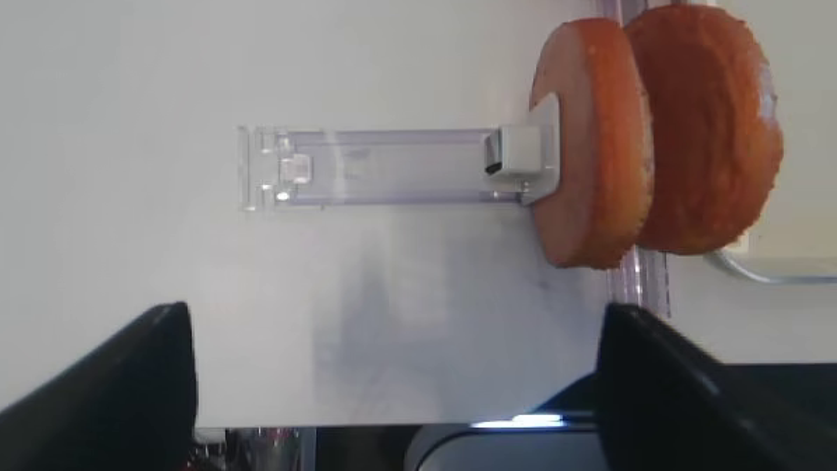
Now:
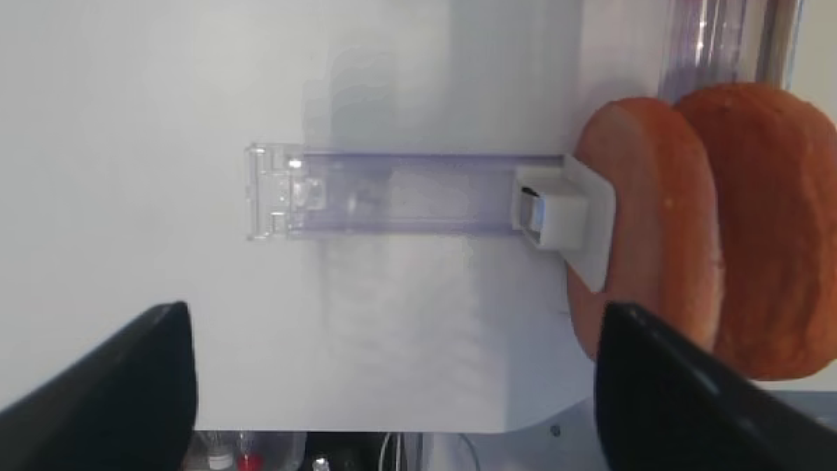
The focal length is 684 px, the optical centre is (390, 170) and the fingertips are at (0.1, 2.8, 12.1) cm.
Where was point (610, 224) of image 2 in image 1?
[557, 128]
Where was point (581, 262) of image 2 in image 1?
[540, 182]
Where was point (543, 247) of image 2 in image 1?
[505, 171]
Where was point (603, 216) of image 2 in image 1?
[551, 127]
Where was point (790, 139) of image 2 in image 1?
[700, 32]
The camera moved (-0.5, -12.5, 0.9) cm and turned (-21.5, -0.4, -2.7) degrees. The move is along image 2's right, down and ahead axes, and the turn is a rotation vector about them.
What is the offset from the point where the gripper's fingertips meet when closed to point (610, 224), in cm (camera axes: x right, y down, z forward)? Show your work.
Same point in image 1: (557, 128)
Lens distortion: small
Corrected for the turn = (557, 128) rotated by (21.5, 0.4, 2.7) degrees = (587, -140)
Shift in y = -140 - 224 = -364 px
Pixels from centre = -140 - 170 = -310 px
Depth = (focal length * move down - pixels from centre * move ahead) / shift = (684 * (-12.5) - (-310) * 0.9) / (-364) = (-8550 - (-279)) / (-364) = -8271 / (-364) = 22.7 cm
Right of the camera = (x - centre x) * depth / focal length = (610 - 390) * 22.7 / 684 = 7.3 cm
Down from the camera = (y - centre y) * depth / focal length = (224 - 170) * 22.7 / 684 = 1.8 cm
Offset = (right, down, depth) - fingertips = (7.3, 1.8, 22.7) - (0.1, 2.8, 12.1) = (7.2, -1.0, 10.6) cm
Is that point where the fingertips would close? no
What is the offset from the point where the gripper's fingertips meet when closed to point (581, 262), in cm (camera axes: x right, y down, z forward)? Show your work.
Same point in image 1: (540, 182)
Lens distortion: small
Corrected for the turn = (540, 182) rotated by (21.5, 0.4, 2.7) degrees = (561, -78)
Shift in y = -78 - 262 = -340 px
Pixels from centre = -78 - 170 = -248 px
Depth = (focal length * move down - pixels from centre * move ahead) / shift = (684 * (-12.5) - (-248) * 0.9) / (-340) = (-8550 - (-223.2)) / (-340) = -8326.8 / (-340) = 24.5 cm
Right of the camera = (x - centre x) * depth / focal length = (581 - 390) * 24.5 / 684 = 6.8 cm
Down from the camera = (y - centre y) * depth / focal length = (262 - 170) * 24.5 / 684 = 3.3 cm
Offset = (right, down, depth) - fingertips = (6.8, 3.3, 24.5) - (0.1, 2.8, 12.1) = (6.7, 0.5, 12.4) cm
Is that point where the fingertips would close? no
